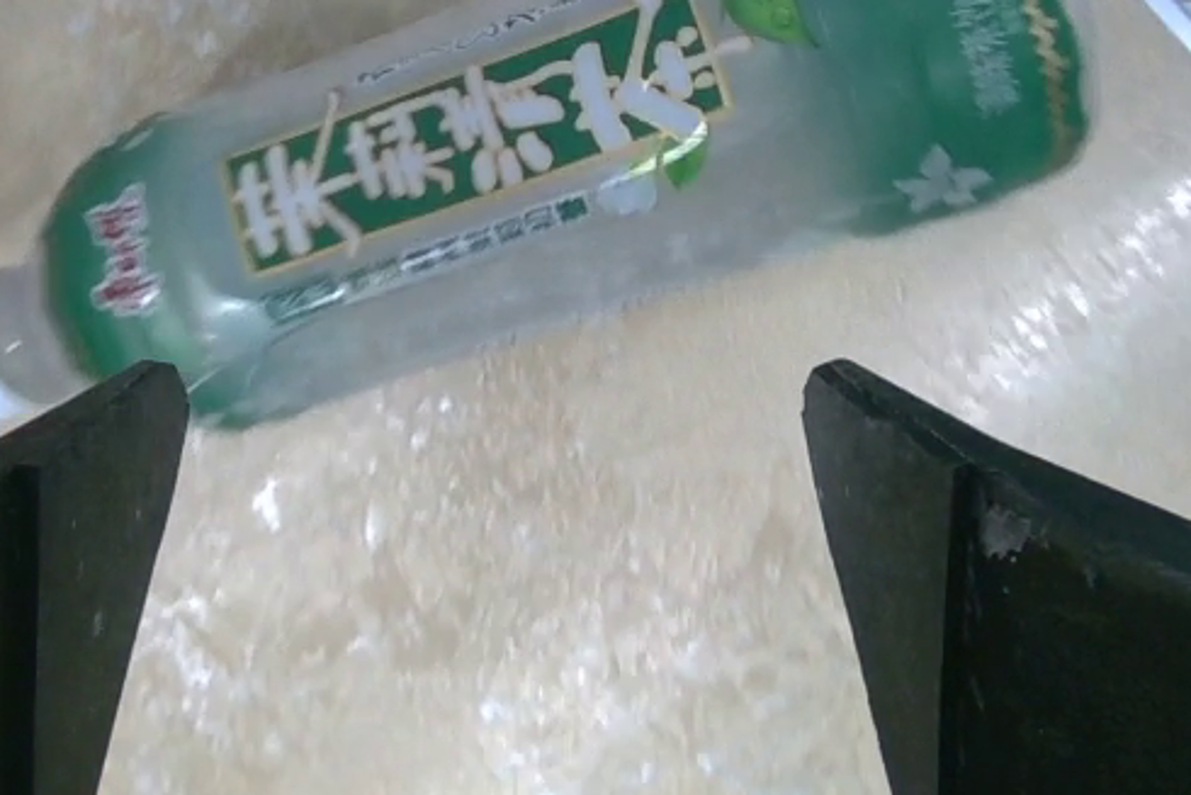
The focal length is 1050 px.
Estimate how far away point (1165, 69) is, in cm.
20.0
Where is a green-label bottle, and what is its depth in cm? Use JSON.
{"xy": [788, 76], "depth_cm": 15.7}
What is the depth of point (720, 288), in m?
0.23
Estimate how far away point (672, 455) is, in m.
0.24
